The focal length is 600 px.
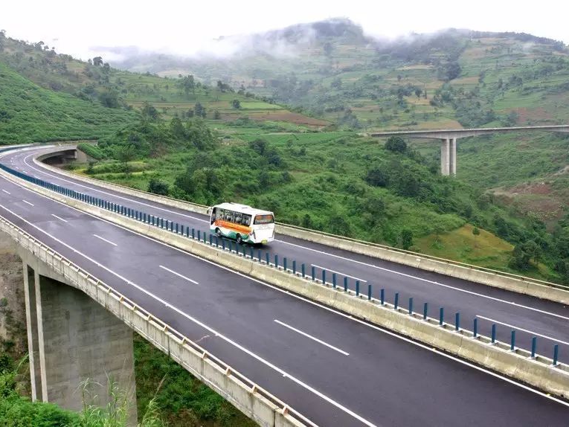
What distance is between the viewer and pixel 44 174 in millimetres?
64441

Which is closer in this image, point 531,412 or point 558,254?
point 531,412

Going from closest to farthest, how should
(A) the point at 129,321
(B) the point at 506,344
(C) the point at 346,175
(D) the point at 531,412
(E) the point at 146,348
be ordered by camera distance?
(D) the point at 531,412, (B) the point at 506,344, (A) the point at 129,321, (E) the point at 146,348, (C) the point at 346,175

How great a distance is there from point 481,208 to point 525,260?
23.3 metres

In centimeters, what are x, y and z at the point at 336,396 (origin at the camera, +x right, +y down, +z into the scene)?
(131, 458, 1506)

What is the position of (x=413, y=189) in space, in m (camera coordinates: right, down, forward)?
(15.20, -2.85, 70.66)

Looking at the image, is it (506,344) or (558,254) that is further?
(558,254)

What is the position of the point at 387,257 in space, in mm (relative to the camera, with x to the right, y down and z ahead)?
(5032, 2170, 29346)

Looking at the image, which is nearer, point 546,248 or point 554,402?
point 554,402

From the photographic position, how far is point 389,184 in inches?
2892

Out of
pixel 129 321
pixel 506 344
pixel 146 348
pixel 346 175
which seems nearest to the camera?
pixel 506 344

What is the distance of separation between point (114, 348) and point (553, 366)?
20.6 meters

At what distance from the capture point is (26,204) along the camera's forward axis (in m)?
45.3

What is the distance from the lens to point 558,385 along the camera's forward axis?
1489cm

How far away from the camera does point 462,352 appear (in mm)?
17388

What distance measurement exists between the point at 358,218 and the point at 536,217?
3082 centimetres

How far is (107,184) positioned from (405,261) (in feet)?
124

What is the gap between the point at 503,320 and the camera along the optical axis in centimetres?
1986

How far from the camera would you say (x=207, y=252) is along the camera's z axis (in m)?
30.3

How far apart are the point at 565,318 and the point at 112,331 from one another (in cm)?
2011

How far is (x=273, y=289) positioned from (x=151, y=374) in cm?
1303

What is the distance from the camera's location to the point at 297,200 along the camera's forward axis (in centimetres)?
6305

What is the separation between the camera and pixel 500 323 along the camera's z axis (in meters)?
19.6
